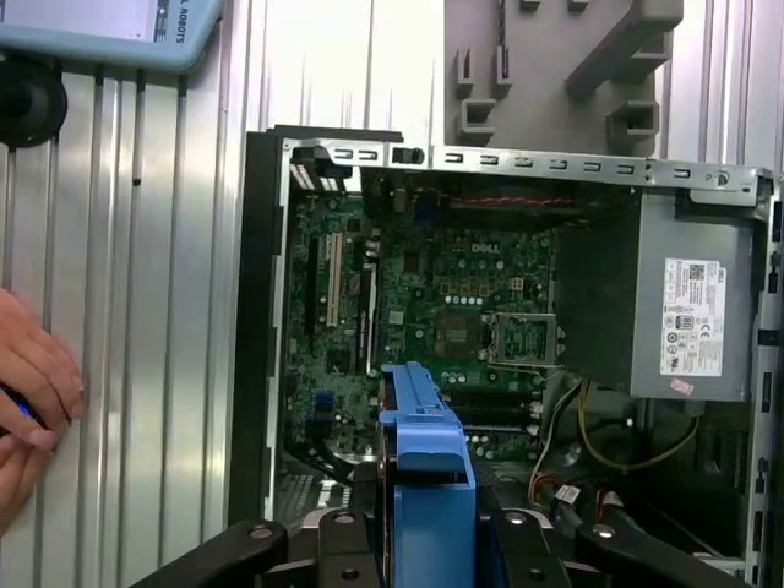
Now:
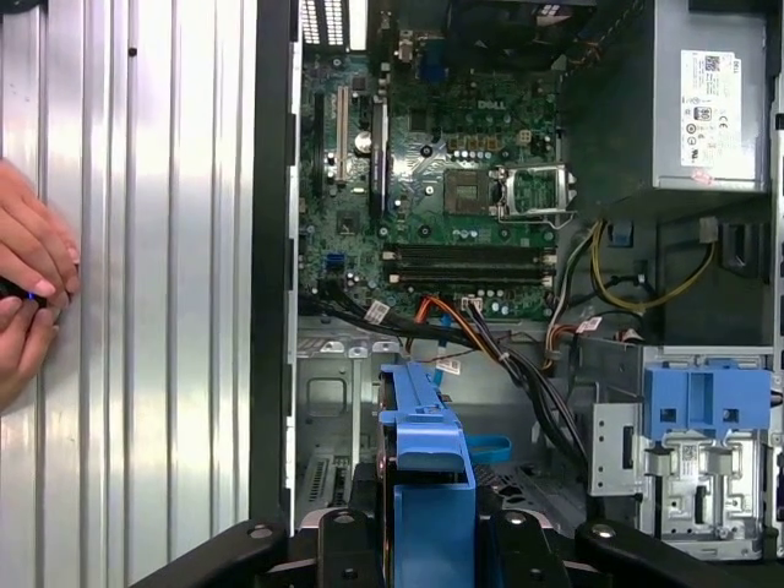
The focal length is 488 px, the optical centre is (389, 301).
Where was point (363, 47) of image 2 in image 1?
[358, 189]
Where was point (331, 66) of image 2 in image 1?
[327, 208]
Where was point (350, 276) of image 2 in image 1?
[339, 418]
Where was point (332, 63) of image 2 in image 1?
[328, 204]
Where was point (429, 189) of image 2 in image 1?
[419, 332]
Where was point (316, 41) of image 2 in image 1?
[312, 187]
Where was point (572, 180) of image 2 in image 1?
[562, 335]
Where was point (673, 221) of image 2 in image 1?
hidden
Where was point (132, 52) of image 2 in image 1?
[136, 182]
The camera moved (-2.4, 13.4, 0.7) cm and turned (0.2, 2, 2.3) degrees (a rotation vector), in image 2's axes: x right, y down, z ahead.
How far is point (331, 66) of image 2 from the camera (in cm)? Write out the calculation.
Match in image 1: (327, 208)
Lens distortion: small
Corrected for the turn = (327, 208) rotated by (-0.2, -2, -2.3) degrees = (306, 212)
Disparity in y = 212 - 66 = 146 px
Pixels from centre = 212 - 301 = -89 px
Depth = (focal length * move down - pixels from centre * move ahead) / disparity = (488 * 13.4 - (-89) * 0.7) / 146 = (6539.2 - (-62.3)) / 146 = 6601.5 / 146 = 45.2 cm
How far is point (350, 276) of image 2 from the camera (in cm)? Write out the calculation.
Match in image 1: (339, 418)
Lens distortion: small
Corrected for the turn = (339, 418) rotated by (-0.2, -2, -2.3) degrees = (326, 423)
Disparity in y = 423 - 276 = 147 px
Pixels from centre = 423 - 301 = 122 px
Depth = (focal length * move down - pixels from centre * move ahead) / disparity = (488 * 13.4 - 122 * 0.7) / 147 = (6539.2 - 85.4) / 147 = 6453.8 / 147 = 43.9 cm
